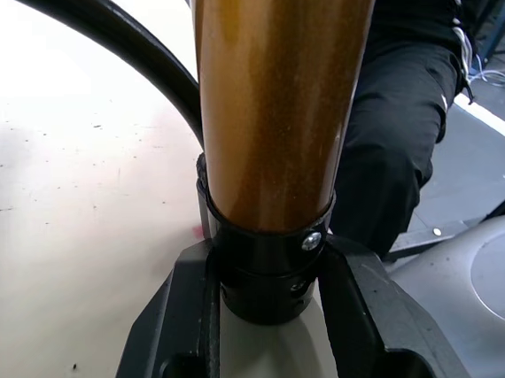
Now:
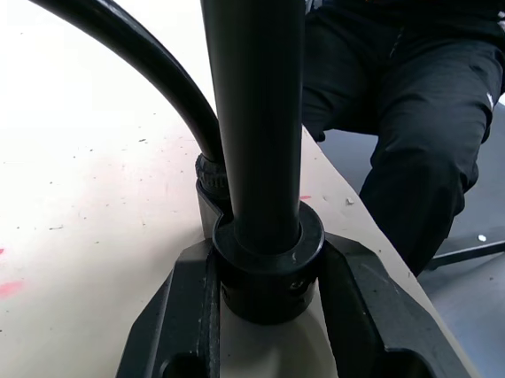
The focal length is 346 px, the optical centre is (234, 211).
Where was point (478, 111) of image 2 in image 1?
[433, 112]
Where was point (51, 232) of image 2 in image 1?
[0, 213]
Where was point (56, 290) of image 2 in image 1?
[2, 269]
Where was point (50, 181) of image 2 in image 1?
[1, 163]
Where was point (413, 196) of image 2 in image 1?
[371, 190]
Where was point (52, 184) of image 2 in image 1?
[3, 167]
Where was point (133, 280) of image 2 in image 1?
[81, 259]
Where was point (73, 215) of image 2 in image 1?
[23, 197]
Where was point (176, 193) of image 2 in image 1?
[129, 177]
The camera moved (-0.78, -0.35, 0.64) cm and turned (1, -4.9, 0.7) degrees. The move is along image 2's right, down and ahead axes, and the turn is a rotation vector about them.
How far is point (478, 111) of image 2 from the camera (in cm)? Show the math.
Same point in image 1: (433, 112)
Lens distortion: too large to triangulate
Depth by eye ≈ 53.5 cm
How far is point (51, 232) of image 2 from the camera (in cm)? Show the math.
Same point in image 1: (0, 213)
Lens distortion: small
With the camera's turn undone = (0, 213) rotated by (-1, 4.9, -0.7) degrees = (41, 221)
Disparity in y = 221 - 232 = -11 px
Pixels from centre = 221 - 211 = 10 px
Depth = (focal length × move down - pixels from centre × move ahead) / disparity = (346 × (-0.35) - 10 × 0.64) / (-11) = (-121.1 - 6.4) / (-11) = -127.5 / (-11) = 11.6 cm
